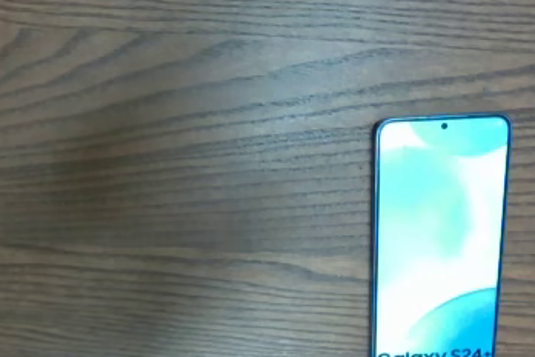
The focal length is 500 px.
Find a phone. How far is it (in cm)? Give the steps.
Location: (440, 246)
Opposite edges: (374, 245), (502, 247)
Span in pixels = sqrt((502 - 374)^2 + (247 - 245)^2) = 128 px
True span ≈ 7.5 cm
Distance = focal length * true span / span in pixels = 500 * 7.5 / 128 = 29.3 cm
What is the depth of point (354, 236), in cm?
29.6
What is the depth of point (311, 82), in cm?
27.7
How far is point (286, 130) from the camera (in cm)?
28.2
